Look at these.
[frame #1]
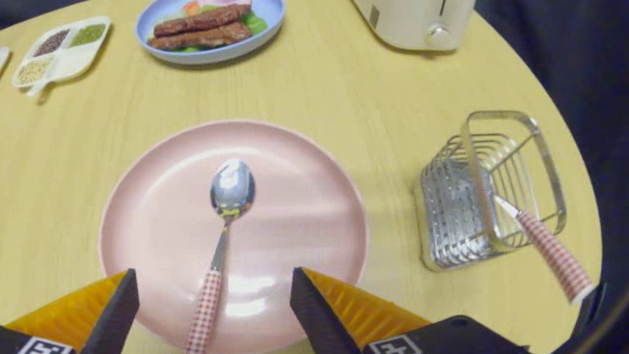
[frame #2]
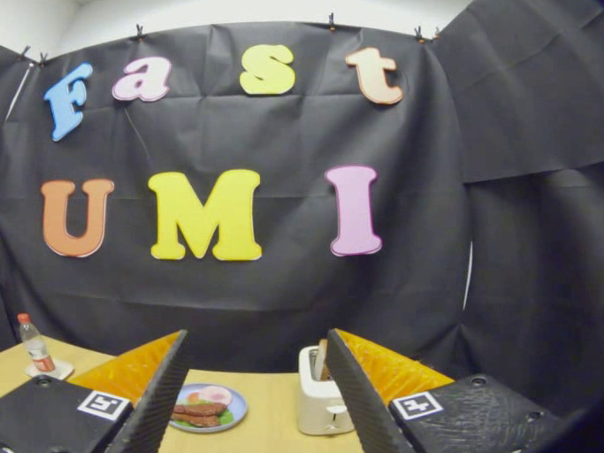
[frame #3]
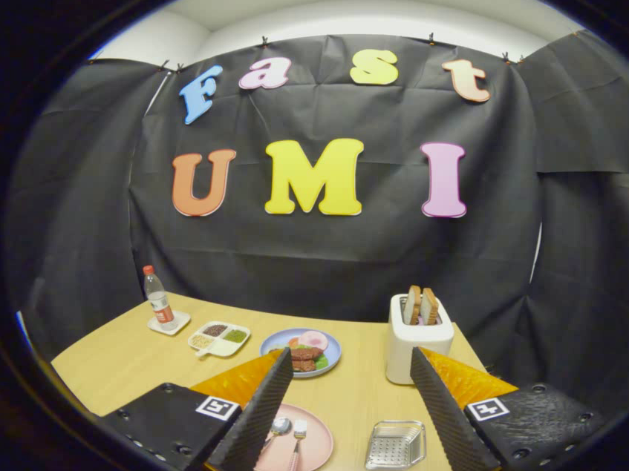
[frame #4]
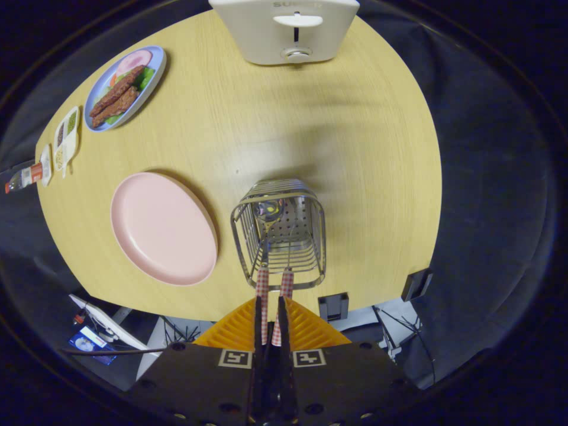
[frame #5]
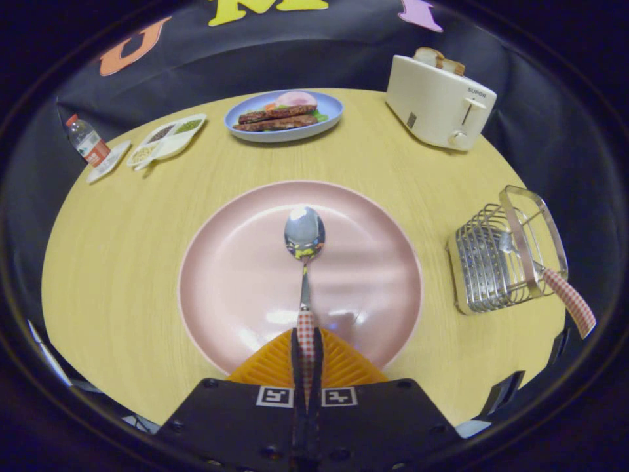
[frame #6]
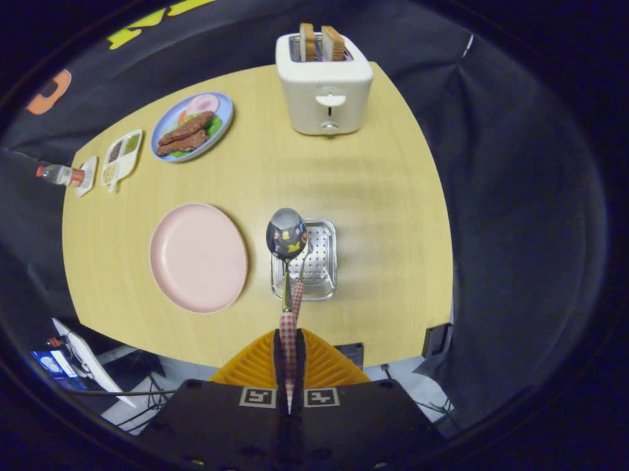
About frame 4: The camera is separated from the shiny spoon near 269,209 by 235 mm.
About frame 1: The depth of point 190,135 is 235 mm.
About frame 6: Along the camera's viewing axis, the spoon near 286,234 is 166 mm out.
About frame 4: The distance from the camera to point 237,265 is 275 mm.
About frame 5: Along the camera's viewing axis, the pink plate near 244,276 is 165 mm out.
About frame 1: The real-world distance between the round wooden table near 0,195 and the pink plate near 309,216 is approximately 323 mm.
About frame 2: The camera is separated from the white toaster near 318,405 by 378 mm.
